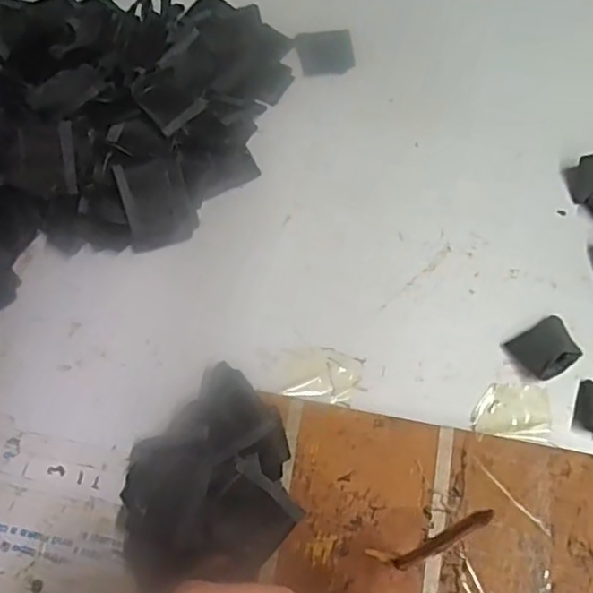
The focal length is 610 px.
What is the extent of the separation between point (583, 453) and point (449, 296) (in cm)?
14.0

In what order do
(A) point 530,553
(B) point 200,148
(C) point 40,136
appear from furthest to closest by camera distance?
(B) point 200,148, (C) point 40,136, (A) point 530,553

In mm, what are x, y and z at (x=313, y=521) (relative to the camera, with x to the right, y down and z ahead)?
(11, 142, 386)

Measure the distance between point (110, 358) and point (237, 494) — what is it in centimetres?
14.8

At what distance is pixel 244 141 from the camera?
1.661 ft

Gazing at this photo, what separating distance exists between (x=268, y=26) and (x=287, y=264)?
0.804 ft

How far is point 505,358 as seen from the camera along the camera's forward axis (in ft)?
1.445

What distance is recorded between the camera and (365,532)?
38.2 cm

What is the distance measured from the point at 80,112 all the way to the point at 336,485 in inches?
12.82

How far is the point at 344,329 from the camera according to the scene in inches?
17.83

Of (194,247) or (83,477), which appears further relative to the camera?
(194,247)

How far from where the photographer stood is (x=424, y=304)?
0.459m

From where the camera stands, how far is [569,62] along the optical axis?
0.562m

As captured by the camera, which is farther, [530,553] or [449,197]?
[449,197]

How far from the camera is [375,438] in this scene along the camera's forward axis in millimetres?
406

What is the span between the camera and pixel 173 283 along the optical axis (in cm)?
47.3

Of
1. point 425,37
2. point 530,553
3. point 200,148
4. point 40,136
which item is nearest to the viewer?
point 530,553

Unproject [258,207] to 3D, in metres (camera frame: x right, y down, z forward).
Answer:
(-0.031, -0.072, 0.494)

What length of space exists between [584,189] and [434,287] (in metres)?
0.150

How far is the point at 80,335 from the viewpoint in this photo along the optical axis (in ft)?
1.508

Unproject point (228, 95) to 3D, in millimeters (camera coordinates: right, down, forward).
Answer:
(-57, -171, 519)

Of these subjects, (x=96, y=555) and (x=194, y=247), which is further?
(x=194, y=247)

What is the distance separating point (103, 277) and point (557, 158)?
0.385 m
